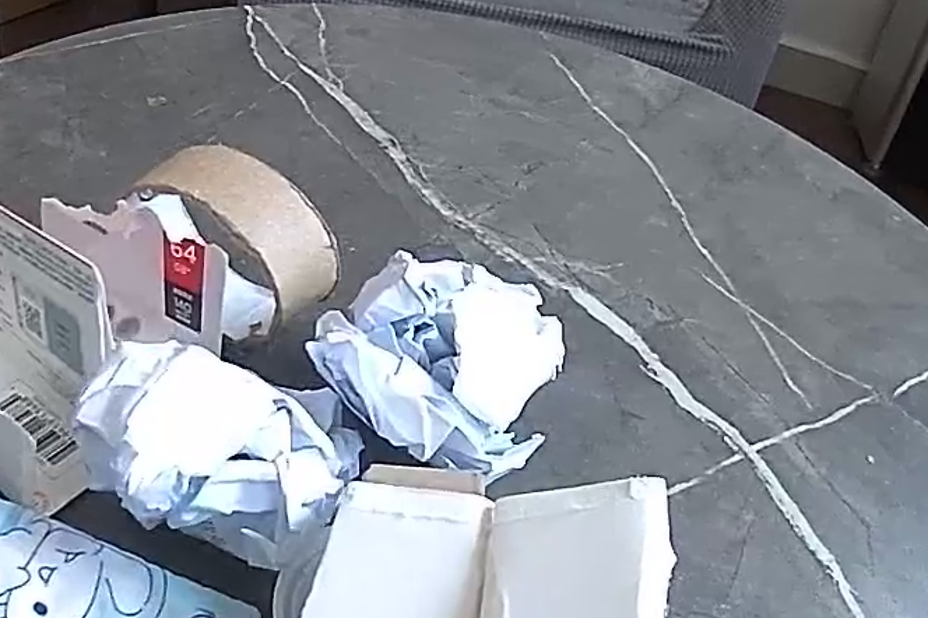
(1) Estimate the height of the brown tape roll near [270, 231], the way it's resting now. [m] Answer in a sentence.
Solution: It stands 0.042 m high.
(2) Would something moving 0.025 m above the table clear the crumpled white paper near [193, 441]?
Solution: no
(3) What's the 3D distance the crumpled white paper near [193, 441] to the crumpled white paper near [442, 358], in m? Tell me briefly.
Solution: About 0.054 m.
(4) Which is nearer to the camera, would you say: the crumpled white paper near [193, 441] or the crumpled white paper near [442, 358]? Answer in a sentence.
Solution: The closer one is the crumpled white paper near [193, 441].
